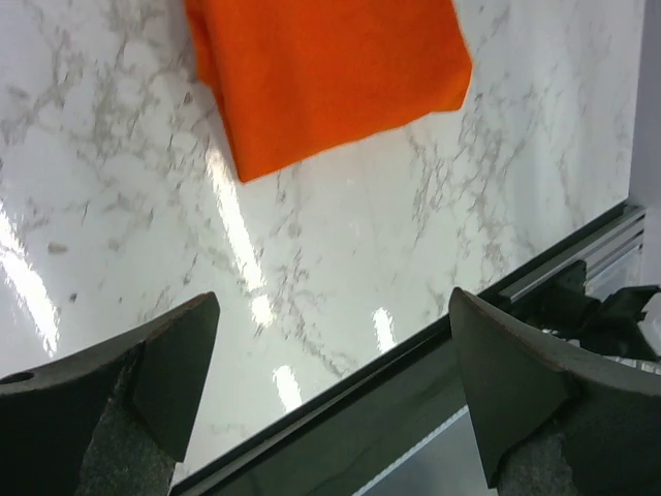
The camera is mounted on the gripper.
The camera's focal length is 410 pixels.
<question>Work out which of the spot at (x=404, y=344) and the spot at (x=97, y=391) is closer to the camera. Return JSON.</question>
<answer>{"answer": "spot at (x=97, y=391)"}</answer>
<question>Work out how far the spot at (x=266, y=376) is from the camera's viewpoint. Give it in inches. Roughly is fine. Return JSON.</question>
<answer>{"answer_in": 14}</answer>
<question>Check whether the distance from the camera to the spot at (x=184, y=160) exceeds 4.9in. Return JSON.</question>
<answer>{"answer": true}</answer>
